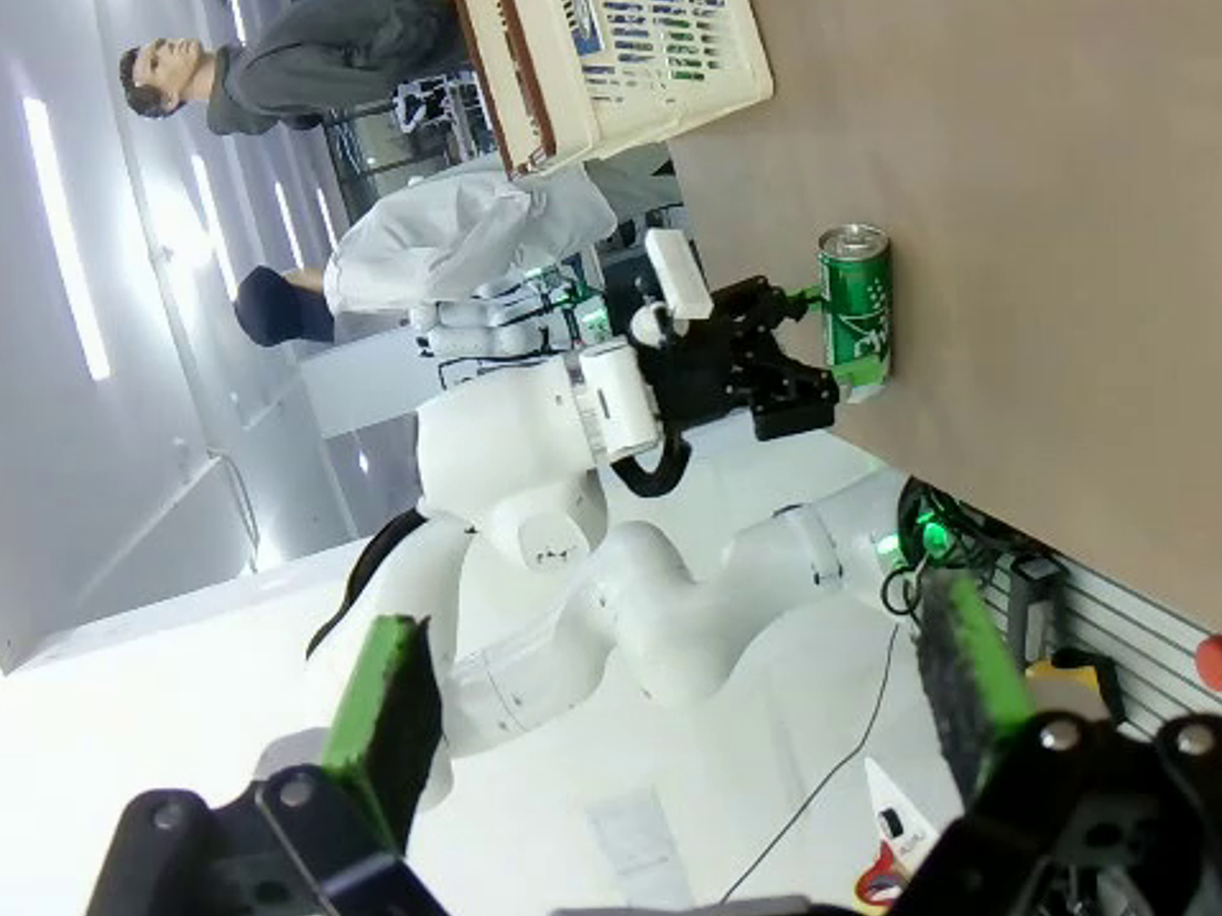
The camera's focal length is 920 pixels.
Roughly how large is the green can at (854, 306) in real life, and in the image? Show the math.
Physical size ≈ 13.9 cm
Edge pixels: (854, 225), (854, 401)
Apparent size = 401 - 225 = 176 px
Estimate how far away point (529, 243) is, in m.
2.022
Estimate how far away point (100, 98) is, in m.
3.402
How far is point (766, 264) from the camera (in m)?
0.940
